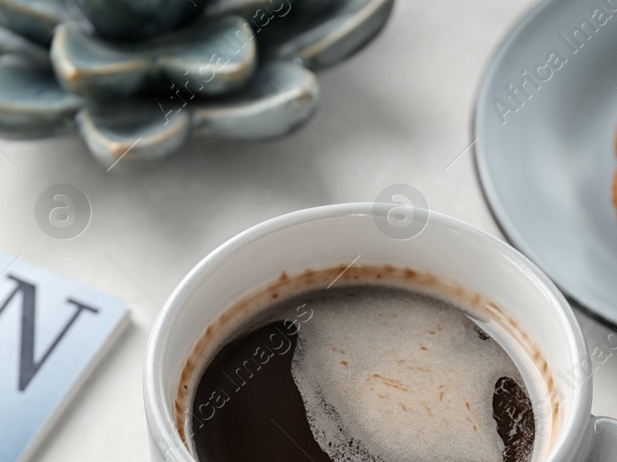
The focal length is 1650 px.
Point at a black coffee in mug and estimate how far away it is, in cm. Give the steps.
Position in the image: (363, 408)
Opposite edges: (187, 394), (536, 424)
Span in the image = sqrt((536 - 187)**2 + (424 - 394)**2) = 350 px
Actual span ~ 7.0 cm
Distance = focal length * actual span / span in the image = 1650 * 7.0 / 350 = 33.0 cm
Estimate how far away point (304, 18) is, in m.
0.446
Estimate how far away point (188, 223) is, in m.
0.440
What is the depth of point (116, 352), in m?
0.417
